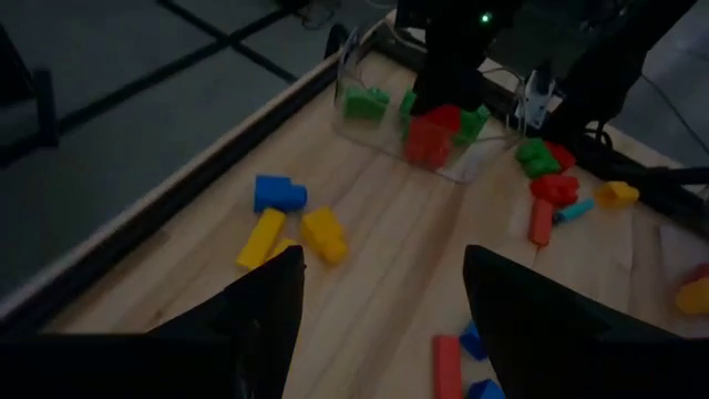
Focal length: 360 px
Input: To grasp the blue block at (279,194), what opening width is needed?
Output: 0.038 metres
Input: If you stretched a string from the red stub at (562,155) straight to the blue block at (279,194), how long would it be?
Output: 0.455 metres
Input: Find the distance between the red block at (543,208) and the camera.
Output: 0.515 metres
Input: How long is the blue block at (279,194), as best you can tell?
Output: 0.056 metres
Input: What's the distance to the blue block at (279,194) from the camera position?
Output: 0.397 metres
